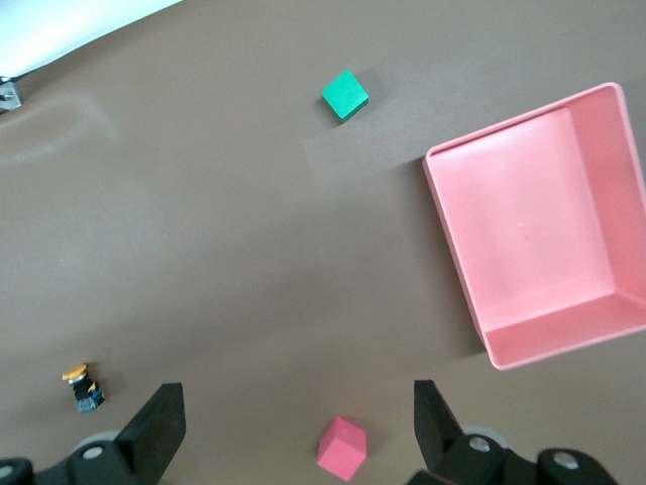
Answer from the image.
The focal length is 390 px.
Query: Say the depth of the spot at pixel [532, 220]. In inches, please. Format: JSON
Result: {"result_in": 23.5}
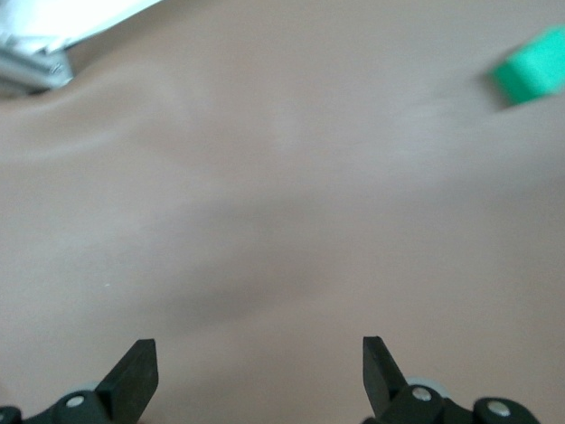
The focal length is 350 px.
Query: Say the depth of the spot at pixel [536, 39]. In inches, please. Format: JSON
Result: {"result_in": 13.1}
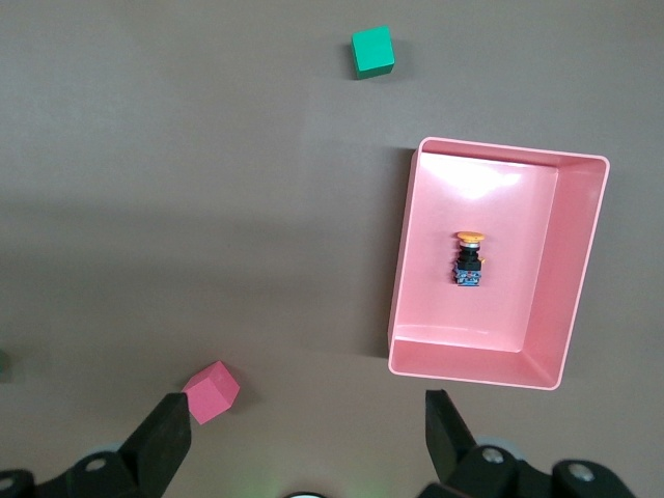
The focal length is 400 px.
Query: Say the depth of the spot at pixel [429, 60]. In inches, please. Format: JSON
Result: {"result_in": 22.5}
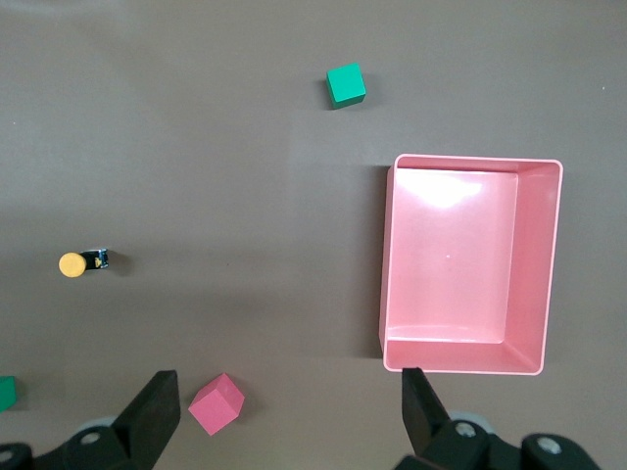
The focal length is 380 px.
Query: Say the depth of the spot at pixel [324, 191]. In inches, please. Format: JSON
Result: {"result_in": 25.1}
